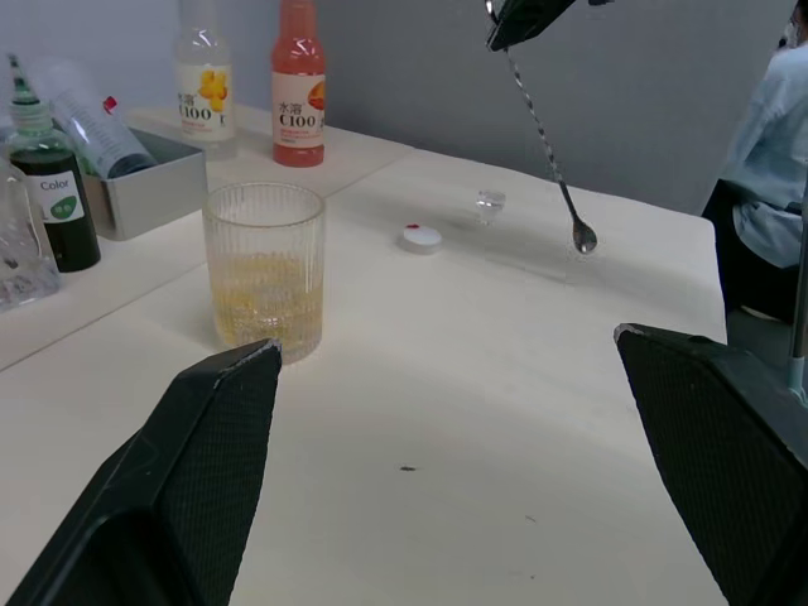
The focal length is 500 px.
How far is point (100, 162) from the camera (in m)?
0.436
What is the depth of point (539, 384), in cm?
31.7
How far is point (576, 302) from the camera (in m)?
0.407
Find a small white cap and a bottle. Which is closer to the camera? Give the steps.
Small white cap: at (422, 240), depth: about 45.2 cm
Bottle: at (298, 57), depth: about 55.4 cm
Comparison: 45.2 < 55.4
Closer: small white cap
